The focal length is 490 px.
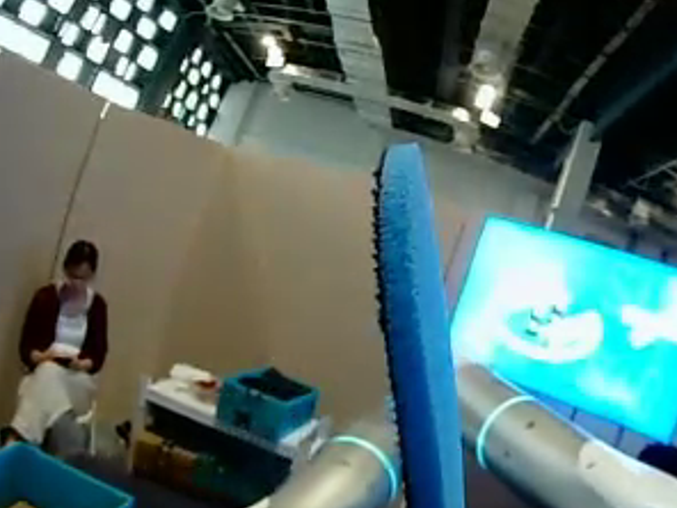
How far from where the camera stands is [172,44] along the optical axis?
242.72 inches

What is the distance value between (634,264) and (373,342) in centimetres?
130.0

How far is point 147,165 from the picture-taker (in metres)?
2.537

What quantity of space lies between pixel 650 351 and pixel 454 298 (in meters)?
1.008

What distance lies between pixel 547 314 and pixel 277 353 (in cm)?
141.3

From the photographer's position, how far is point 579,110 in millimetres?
5605

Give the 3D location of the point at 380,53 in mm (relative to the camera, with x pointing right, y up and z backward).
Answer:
(403, 2579, -5833)

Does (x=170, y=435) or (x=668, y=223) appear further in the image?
(x=668, y=223)

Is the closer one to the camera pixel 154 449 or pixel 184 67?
pixel 154 449

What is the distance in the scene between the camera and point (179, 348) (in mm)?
2751

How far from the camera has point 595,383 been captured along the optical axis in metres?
1.603

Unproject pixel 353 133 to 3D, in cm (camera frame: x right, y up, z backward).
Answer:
(16.8, 189.9, -751.2)

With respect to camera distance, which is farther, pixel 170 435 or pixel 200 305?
pixel 200 305

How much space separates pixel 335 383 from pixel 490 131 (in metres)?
5.768

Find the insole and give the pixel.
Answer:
[424, 403]

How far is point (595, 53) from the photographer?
14.803 ft

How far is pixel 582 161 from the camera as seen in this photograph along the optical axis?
5684 mm

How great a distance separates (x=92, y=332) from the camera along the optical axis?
2189 mm
